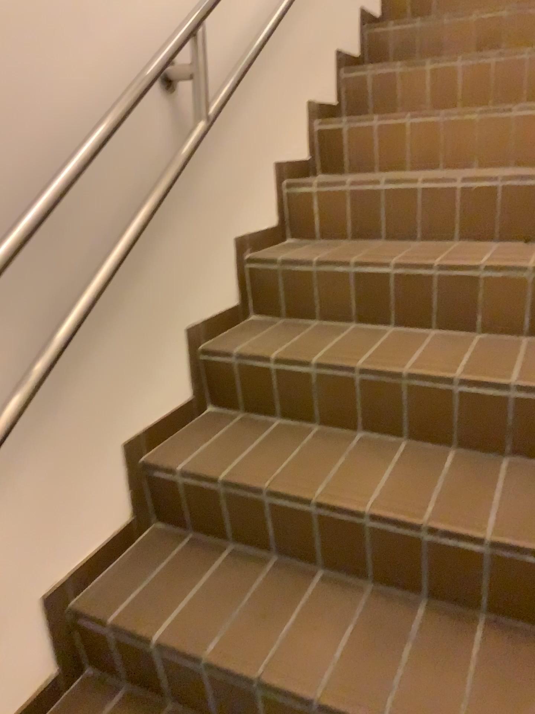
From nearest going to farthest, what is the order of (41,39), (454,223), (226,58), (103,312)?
1. (41,39)
2. (103,312)
3. (226,58)
4. (454,223)

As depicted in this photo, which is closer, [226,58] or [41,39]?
[41,39]

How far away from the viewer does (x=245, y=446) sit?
1387 mm

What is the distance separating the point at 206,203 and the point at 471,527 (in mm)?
975

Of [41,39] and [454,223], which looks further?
[454,223]

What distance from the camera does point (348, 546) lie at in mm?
1172

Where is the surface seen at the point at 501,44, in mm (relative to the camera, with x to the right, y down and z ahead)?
(842, -1089, 2139)

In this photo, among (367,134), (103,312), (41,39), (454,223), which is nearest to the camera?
(41,39)

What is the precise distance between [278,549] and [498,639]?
44cm

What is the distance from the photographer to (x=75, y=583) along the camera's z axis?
1203 mm

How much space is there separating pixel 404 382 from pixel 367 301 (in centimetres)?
35

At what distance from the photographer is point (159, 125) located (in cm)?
131

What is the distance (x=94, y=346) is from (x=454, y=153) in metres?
1.31

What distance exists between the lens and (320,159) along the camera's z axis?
2082 millimetres

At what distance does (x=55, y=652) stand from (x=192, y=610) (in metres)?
0.29

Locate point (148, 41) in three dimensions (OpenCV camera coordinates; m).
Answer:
(-0.25, -0.65, 1.26)

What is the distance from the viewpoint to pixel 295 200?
6.18 ft

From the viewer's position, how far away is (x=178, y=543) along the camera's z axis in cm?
133

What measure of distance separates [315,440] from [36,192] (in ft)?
2.59

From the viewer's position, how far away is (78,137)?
111cm

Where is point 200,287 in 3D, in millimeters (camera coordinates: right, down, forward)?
(-169, -159, 1536)

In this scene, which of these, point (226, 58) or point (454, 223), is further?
point (454, 223)

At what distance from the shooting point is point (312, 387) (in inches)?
56.2
